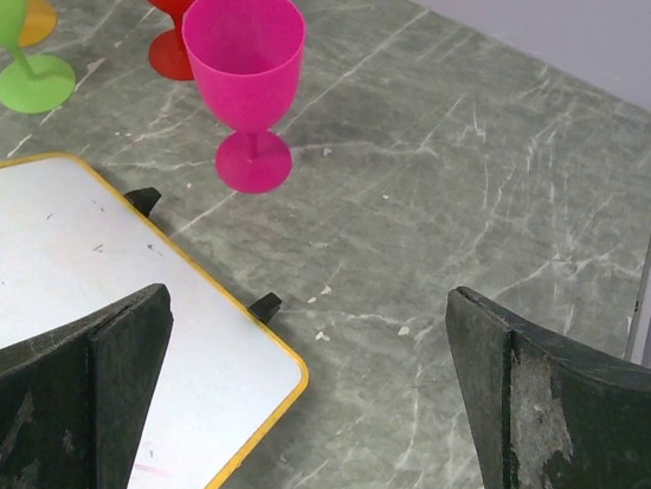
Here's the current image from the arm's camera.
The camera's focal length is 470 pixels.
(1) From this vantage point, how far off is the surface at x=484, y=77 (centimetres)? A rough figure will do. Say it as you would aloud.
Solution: Fifty-four centimetres.
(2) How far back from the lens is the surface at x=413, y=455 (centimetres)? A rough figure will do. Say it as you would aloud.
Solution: Thirty-eight centimetres.
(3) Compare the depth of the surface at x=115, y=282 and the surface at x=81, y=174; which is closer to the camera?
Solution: The surface at x=115, y=282.
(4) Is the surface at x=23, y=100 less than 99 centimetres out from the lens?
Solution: Yes.
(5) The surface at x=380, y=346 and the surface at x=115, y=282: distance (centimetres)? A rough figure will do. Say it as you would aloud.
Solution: Twenty-two centimetres.
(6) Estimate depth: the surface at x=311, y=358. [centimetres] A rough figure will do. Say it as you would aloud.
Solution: Forty centimetres.
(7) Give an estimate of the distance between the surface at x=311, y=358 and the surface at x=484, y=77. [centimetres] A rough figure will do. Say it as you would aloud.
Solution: Thirty-eight centimetres.
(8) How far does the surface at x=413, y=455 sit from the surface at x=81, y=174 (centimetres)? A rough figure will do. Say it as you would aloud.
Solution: Thirty-seven centimetres.
